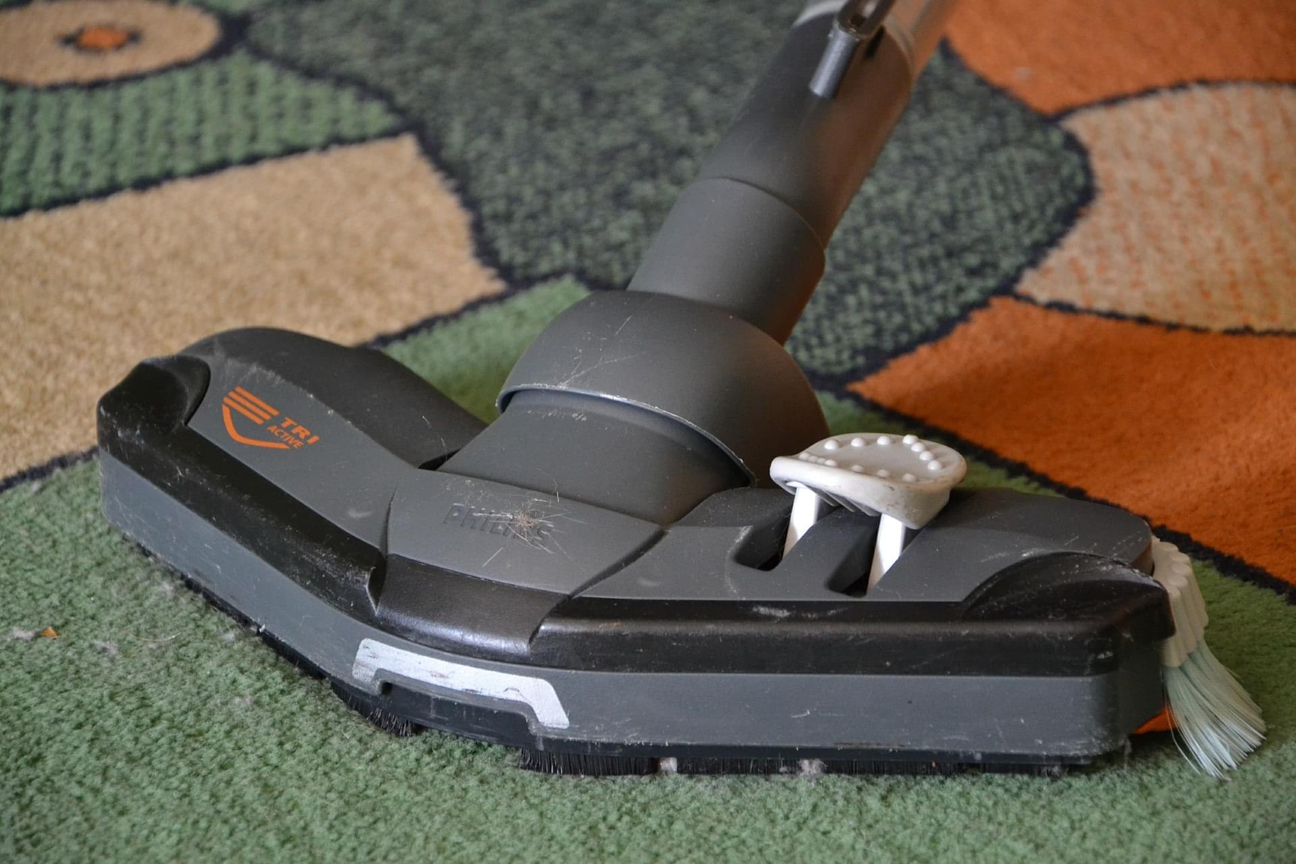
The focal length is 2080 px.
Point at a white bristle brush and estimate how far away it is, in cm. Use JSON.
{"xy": [1201, 676], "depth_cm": 47.3}
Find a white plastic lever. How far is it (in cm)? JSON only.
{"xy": [871, 484], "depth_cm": 46.1}
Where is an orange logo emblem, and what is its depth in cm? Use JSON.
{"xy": [264, 422], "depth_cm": 53.2}
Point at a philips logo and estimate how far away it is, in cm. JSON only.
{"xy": [505, 522], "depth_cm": 47.9}
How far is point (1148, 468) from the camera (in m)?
0.606
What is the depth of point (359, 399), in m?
0.541
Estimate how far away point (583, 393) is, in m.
0.517
